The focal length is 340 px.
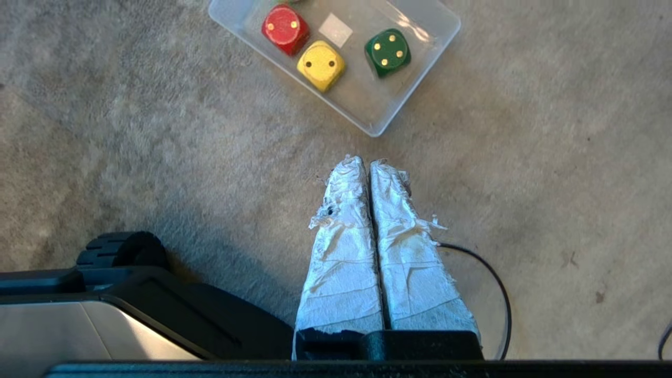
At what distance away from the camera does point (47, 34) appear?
19.65 inches

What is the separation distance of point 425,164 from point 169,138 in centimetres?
39.4

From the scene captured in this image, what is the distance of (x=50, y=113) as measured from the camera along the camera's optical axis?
20.39 inches

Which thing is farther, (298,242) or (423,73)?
(298,242)

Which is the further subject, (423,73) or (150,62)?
(150,62)

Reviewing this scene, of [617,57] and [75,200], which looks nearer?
[617,57]

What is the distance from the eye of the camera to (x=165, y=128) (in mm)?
515

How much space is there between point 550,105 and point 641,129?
145mm

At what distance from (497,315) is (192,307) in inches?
18.48

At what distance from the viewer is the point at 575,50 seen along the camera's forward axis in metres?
0.48

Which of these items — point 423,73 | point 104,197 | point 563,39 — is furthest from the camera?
point 104,197

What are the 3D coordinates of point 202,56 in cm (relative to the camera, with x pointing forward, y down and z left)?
(49.6, -19.9, 19.6)

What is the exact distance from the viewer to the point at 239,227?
1.759 feet

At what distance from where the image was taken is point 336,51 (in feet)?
1.59

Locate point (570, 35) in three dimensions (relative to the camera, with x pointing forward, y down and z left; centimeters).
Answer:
(47.4, -22.2, -33.7)

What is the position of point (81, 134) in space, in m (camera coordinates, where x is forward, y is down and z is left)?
(0.522, -0.089, 0.395)

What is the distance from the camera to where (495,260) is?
0.53 m

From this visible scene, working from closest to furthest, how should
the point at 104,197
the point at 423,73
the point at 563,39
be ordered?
1. the point at 423,73
2. the point at 563,39
3. the point at 104,197

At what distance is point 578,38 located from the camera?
1.558ft

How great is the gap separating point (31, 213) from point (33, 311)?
35.2 centimetres

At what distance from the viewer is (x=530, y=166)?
0.51m

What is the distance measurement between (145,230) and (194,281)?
11.4 centimetres

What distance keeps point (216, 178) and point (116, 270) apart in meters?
0.20
